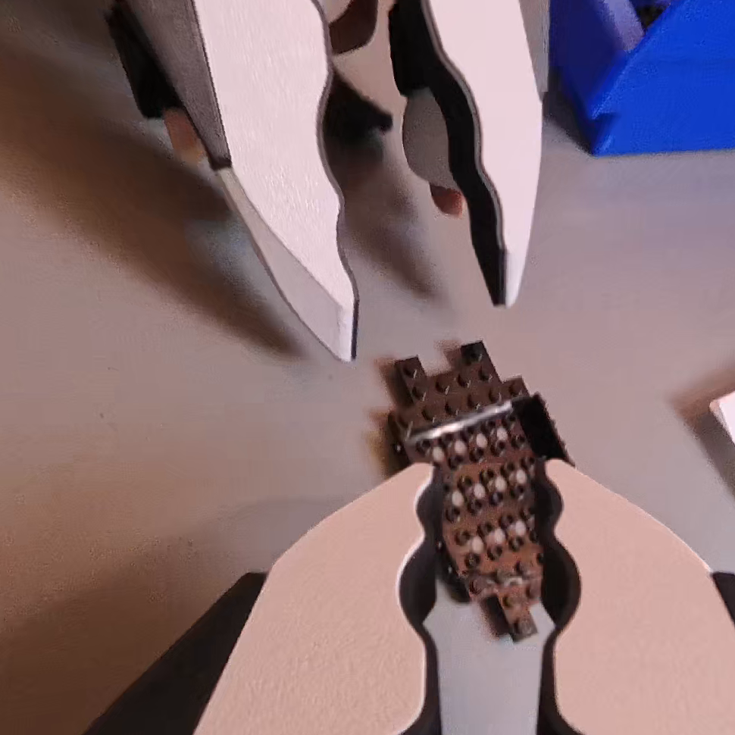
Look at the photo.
Input: What distance separates the surface at <628, 651> from the camera?
1) 4 centimeters 2) 3 centimeters 3) 11 centimeters 4) 7 centimeters
Output: 4
Input: Estimate depth: the surface at <439, 280>.
1) 11 centimeters 2) 23 centimeters
Output: 2
Input: Is the surface at <21, 22> nearer than 50 centimeters to the camera or not?
1) Yes 2) No
Output: 1
